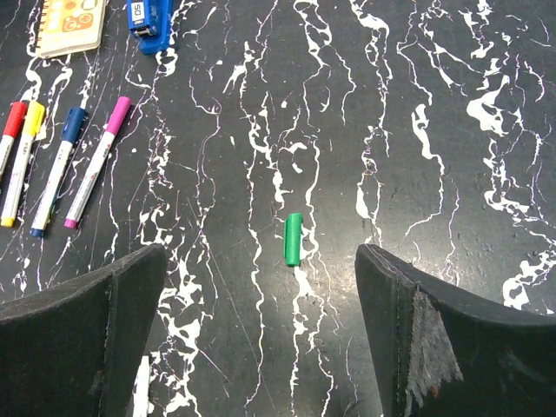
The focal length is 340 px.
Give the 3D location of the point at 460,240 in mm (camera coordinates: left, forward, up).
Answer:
(-137, 257, -22)

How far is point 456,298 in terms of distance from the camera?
0.08 m

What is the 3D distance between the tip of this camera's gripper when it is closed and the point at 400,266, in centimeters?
6.1

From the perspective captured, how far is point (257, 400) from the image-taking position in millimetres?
249

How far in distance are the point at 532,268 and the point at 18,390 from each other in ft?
0.95

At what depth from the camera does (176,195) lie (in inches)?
12.35

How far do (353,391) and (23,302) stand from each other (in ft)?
0.73

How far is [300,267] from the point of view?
27.3 centimetres

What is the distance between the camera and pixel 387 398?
110mm

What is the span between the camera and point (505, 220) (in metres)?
0.26

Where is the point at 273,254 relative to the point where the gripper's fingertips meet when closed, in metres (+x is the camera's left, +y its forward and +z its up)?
(-0.004, 0.131, -0.019)

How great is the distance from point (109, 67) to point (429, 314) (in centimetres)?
41.8

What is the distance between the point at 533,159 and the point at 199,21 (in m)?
0.35

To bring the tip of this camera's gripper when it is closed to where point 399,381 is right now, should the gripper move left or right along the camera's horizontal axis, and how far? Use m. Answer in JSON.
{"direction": "right", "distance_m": 0.044}

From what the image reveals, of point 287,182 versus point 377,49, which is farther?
point 377,49

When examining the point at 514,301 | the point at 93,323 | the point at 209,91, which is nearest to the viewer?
the point at 93,323

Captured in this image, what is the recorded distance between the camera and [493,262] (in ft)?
0.81

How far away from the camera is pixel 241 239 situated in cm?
28.9

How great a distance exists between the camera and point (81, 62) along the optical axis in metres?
0.39

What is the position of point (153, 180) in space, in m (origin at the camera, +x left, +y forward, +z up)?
(0.119, 0.323, 0.030)

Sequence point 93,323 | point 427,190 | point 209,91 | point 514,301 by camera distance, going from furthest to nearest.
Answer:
point 209,91, point 427,190, point 514,301, point 93,323

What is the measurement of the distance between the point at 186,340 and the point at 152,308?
0.518ft

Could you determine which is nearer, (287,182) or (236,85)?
(287,182)

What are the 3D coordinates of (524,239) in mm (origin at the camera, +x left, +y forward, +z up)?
(-180, 248, -20)

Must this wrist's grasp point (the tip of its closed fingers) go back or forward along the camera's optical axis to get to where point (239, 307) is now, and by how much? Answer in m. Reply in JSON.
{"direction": "forward", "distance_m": 0.123}

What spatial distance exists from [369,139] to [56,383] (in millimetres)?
275

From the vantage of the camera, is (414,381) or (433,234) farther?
(433,234)
